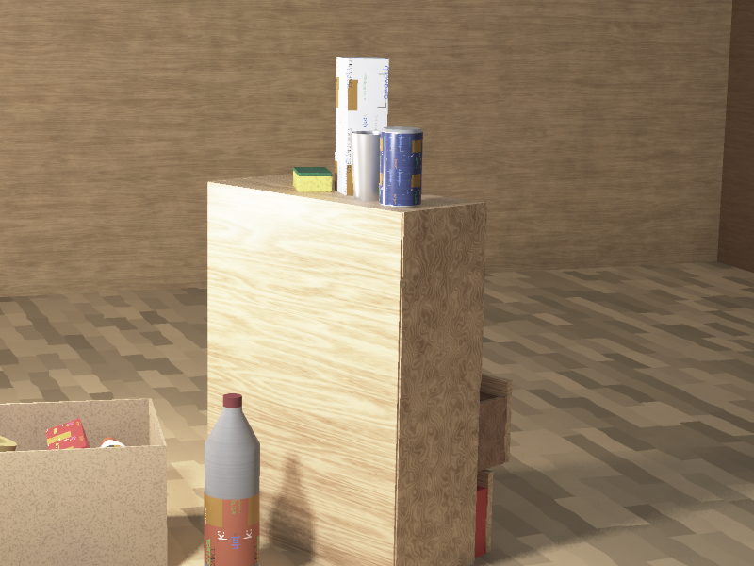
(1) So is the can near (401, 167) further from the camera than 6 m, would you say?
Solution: No.
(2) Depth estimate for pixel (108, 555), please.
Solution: 2.61 m.
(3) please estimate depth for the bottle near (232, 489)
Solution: 2.54 m.
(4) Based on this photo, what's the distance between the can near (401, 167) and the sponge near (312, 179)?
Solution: 0.23 m.
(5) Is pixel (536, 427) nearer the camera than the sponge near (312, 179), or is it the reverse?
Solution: The sponge near (312, 179).
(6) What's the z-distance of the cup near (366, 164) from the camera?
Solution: 2.58 m.
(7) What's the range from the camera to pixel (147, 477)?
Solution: 2.60 m.
